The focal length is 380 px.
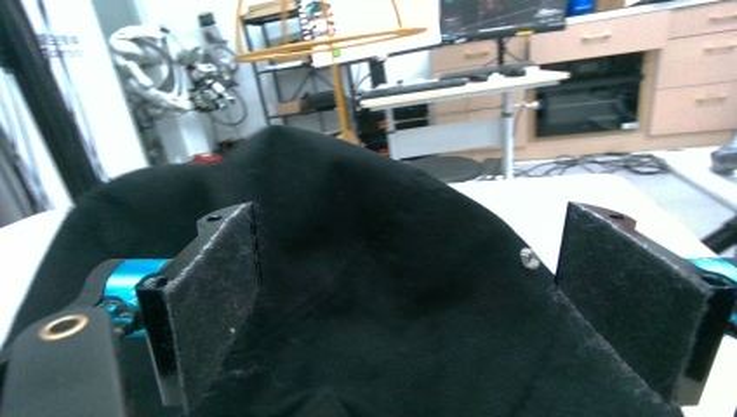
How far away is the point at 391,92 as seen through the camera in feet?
5.50

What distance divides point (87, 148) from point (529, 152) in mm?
2358

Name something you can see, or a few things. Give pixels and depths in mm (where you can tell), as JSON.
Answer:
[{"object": "stand", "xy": [341, 94]}, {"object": "hat", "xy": [383, 287], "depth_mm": 155}]

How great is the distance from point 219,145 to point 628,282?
3.60 m

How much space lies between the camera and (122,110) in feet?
7.47

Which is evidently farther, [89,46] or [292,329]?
[89,46]

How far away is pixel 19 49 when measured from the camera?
3.642ft

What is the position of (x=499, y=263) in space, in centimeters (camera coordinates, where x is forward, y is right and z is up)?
(15.3, 5.3, -2.2)

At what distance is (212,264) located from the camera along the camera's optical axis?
0.08 m

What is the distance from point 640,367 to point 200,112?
333.1cm

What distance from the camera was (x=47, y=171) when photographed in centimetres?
126.6

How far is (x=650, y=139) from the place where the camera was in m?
2.27

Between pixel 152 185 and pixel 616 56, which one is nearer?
pixel 152 185

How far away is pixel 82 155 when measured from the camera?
121.5cm

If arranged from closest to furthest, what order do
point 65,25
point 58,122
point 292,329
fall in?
point 292,329, point 58,122, point 65,25

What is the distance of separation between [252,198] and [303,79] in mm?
3457

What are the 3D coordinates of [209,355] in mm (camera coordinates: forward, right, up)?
(75, -32, -29)

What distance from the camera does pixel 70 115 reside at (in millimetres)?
1193
